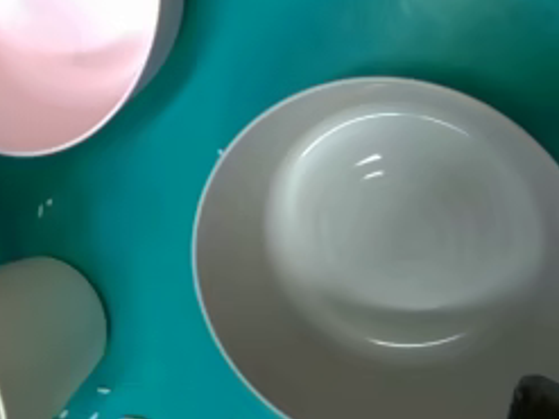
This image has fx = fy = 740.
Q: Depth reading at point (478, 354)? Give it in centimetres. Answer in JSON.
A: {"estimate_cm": 26.1}
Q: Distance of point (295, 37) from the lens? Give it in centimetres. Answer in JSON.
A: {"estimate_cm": 26.2}
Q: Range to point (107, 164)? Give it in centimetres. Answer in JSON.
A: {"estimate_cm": 29.8}
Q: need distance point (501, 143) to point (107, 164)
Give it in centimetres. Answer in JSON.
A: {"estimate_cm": 15.2}
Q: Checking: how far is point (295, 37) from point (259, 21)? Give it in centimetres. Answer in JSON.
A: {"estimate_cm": 1.5}
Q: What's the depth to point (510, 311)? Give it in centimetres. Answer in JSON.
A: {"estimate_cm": 25.9}
